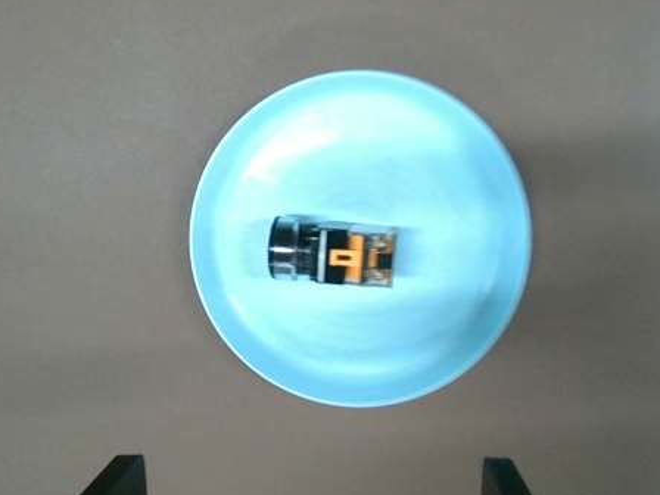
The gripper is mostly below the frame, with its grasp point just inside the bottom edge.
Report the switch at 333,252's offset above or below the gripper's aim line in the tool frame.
Shift 0.061 m up.
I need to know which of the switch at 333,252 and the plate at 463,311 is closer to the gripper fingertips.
Should be the switch.
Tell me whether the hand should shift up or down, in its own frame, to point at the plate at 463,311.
You'd move up.
